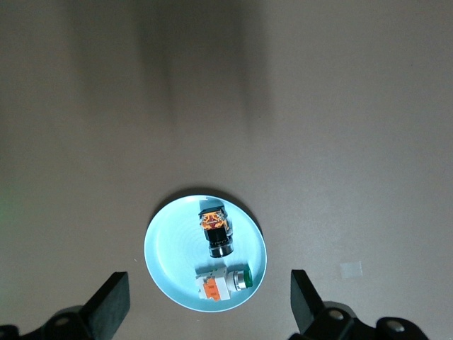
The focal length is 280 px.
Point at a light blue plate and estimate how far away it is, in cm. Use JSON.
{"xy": [177, 251], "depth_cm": 42.1}
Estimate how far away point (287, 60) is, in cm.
35.1
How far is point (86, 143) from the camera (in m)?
0.414
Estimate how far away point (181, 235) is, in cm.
41.5
